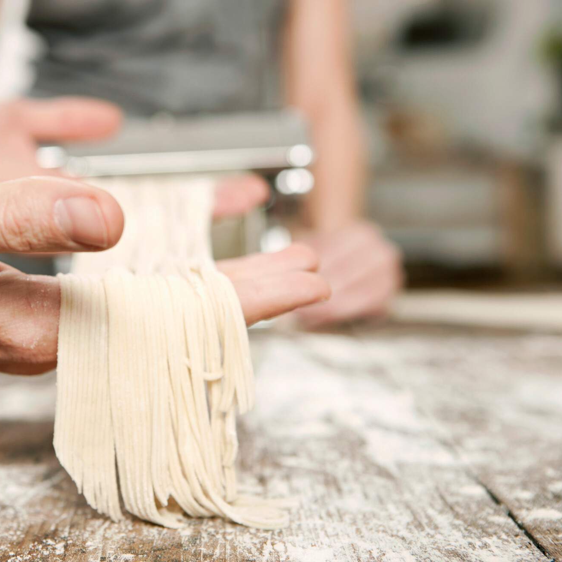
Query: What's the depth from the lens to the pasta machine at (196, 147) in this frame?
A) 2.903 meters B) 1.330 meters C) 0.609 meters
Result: C
